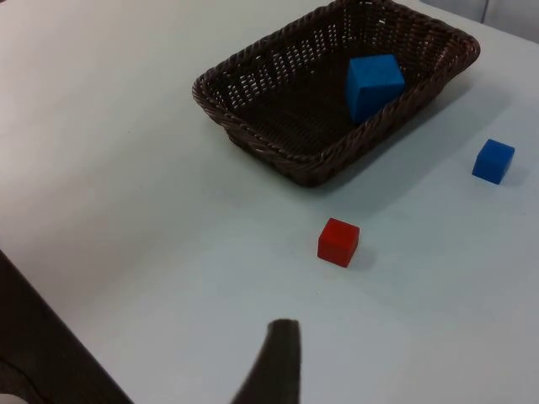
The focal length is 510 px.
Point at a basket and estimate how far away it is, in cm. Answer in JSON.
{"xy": [274, 151], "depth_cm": 48.9}
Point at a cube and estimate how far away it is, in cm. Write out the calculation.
Location: (375, 84)
Opposite edges: (345, 92), (404, 84)
Size in pixels = √((404 − 345)² + (92 − 84)²) = 60 px
Physical size ≈ 6.8 cm
Depth = focal length × physical size ÷ size in pixels = 510 × 6.8 ÷ 60 = 57.8 cm
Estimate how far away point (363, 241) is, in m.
0.492
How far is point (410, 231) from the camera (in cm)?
49.8
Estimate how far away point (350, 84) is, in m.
0.577
